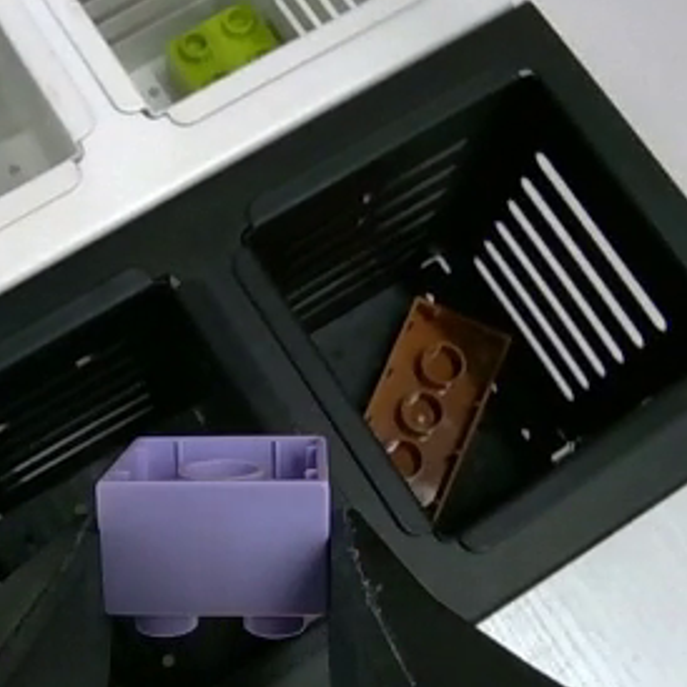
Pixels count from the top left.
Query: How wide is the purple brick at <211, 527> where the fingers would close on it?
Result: 3.1 centimetres
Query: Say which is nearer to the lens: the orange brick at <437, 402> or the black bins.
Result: the black bins
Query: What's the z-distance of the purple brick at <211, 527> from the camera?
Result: 13.5 centimetres
